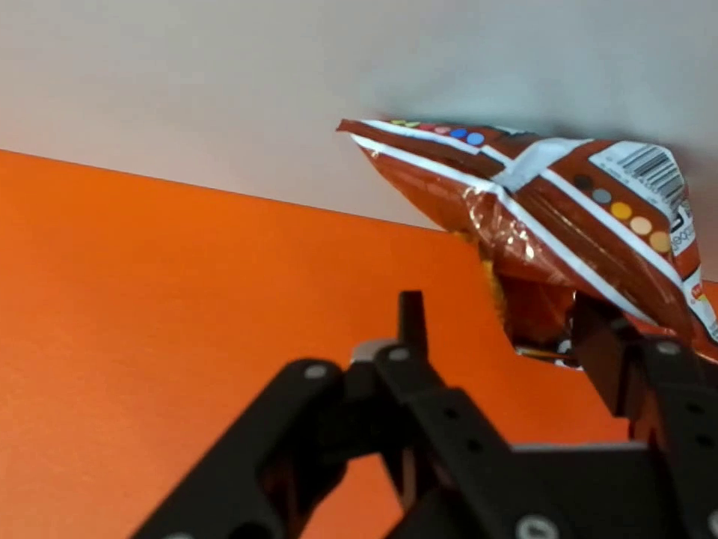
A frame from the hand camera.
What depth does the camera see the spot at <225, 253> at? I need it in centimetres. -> roughly 33.9 centimetres
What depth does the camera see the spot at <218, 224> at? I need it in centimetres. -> roughly 34.7 centimetres
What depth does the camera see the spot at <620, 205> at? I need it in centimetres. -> roughly 15.9 centimetres
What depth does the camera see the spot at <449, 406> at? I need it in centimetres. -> roughly 9.6 centimetres
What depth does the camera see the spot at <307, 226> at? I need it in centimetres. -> roughly 33.8 centimetres
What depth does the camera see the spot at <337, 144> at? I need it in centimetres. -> roughly 27.0 centimetres
